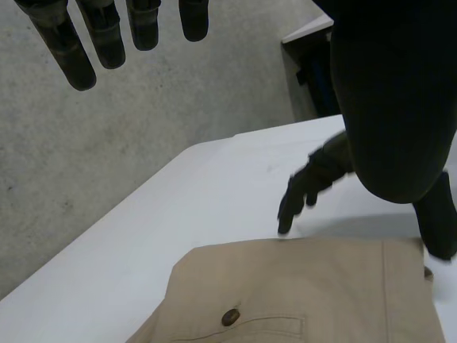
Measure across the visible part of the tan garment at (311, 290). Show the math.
Physical size: about 25.8 cm
Edge pixels: (167, 290), (432, 290)
Size in the image = 432 - 167 = 265 px
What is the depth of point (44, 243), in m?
0.641
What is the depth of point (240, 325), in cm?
27.5
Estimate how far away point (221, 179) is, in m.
0.651
